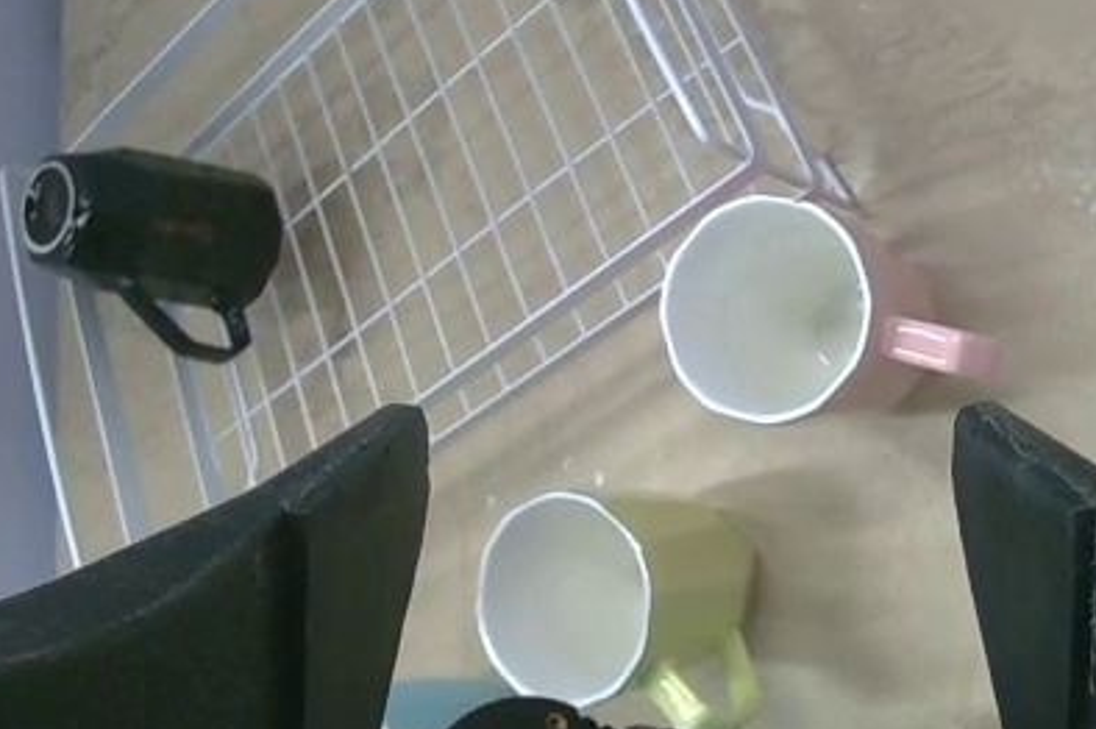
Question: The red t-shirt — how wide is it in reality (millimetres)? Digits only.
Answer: Not found.

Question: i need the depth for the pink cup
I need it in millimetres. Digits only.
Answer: 462

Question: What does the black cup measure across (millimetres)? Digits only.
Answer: 83

